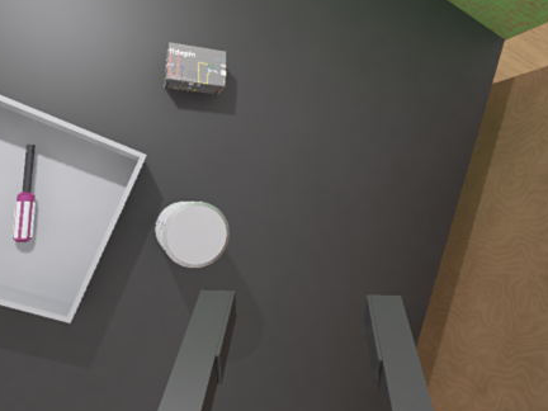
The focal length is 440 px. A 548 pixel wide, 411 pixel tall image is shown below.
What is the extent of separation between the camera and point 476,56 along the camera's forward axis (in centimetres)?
70.6

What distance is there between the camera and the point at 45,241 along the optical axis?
20.22 inches

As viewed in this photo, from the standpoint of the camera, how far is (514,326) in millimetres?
654

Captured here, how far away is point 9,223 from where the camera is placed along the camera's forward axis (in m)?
0.503

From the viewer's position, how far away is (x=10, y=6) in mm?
501

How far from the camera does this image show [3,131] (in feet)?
1.638

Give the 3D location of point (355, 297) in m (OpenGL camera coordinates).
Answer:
(0.120, -0.133, -0.637)

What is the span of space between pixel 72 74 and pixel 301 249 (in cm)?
35.8

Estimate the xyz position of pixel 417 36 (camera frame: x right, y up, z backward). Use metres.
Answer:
(0.232, 0.273, -0.669)

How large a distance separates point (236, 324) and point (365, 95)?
37.3cm

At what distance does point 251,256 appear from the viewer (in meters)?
0.589

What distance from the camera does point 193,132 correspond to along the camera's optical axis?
564mm

